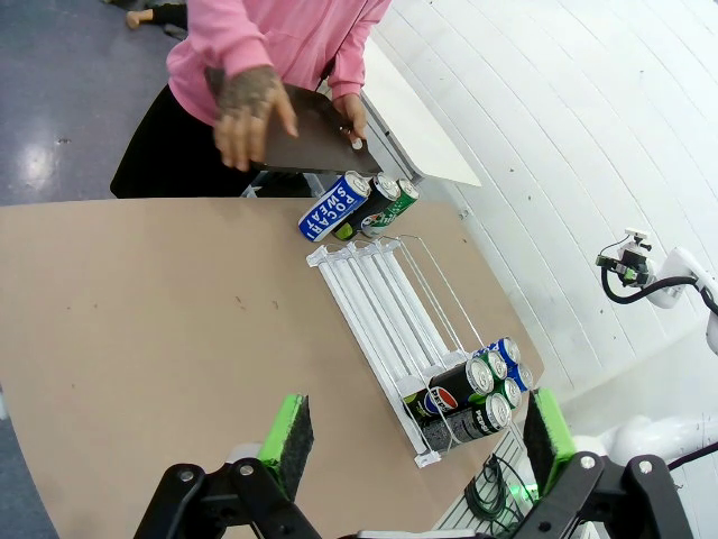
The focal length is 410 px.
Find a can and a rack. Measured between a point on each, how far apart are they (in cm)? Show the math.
Can: at (350, 191), depth ≈ 61.8 cm
Rack: at (395, 313), depth ≈ 72.0 cm
Offset across the image ≈ 21.2 cm
Depth offset = 72.0 - 61.8 = 10.2 cm
Distance = √(offset across the image² + depth offset²) = √(21.2² + 10.2²) = 23.5 cm
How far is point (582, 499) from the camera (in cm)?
6.8
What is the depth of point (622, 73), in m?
1.486
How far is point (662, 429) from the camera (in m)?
0.707
